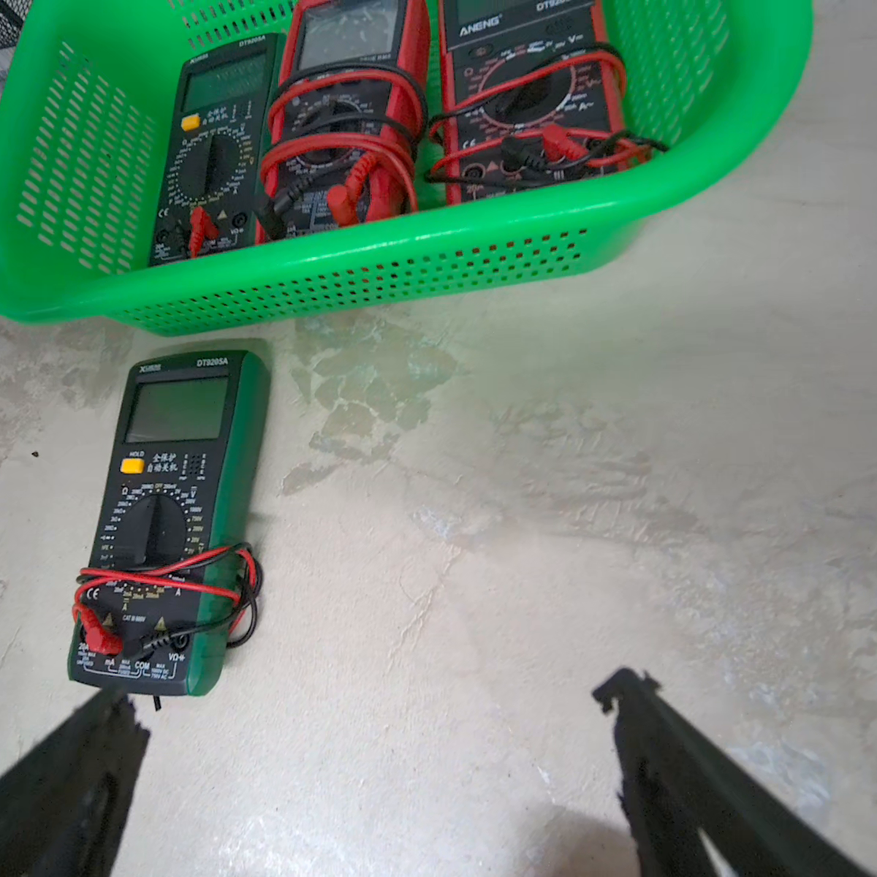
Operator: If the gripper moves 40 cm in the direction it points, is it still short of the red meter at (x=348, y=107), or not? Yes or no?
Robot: No.
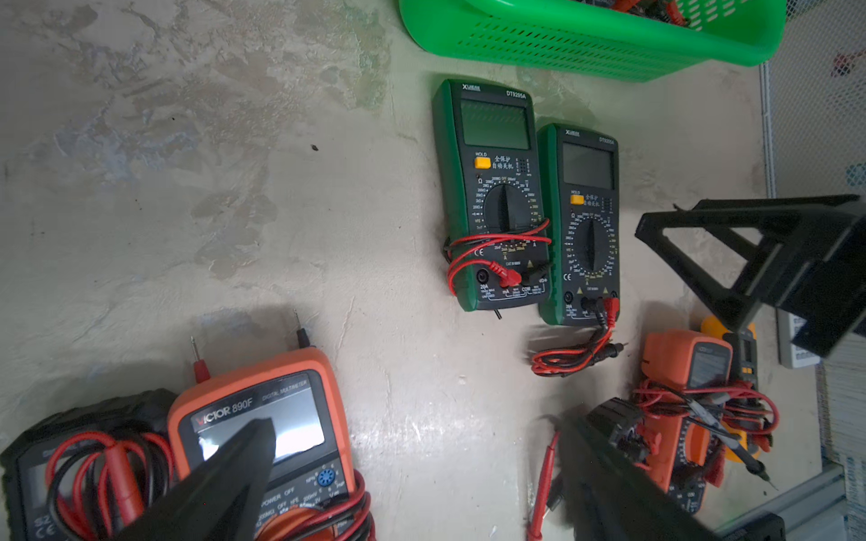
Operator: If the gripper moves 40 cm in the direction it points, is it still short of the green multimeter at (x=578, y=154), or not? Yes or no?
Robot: No.
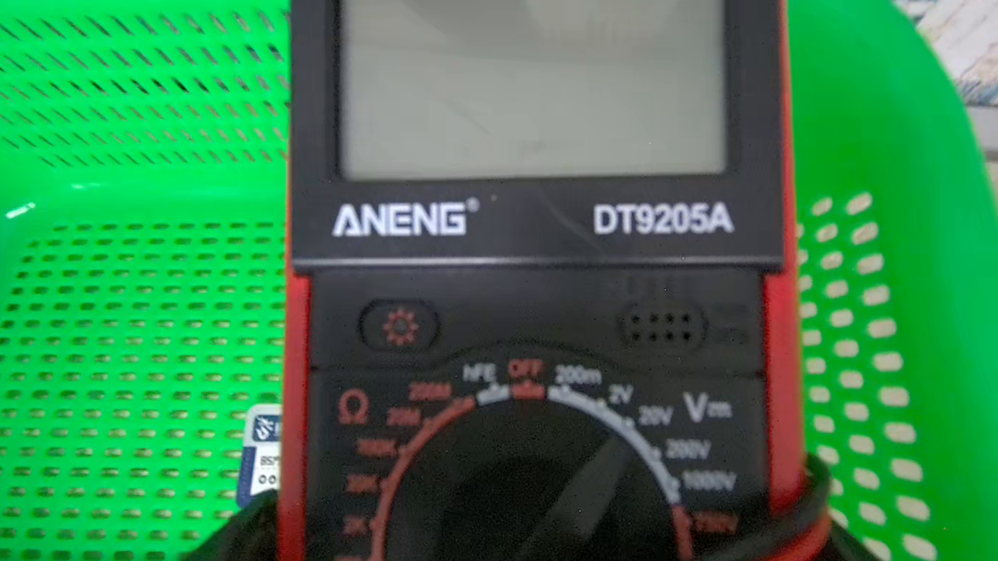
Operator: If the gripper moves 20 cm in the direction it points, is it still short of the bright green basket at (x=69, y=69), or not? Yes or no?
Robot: No.
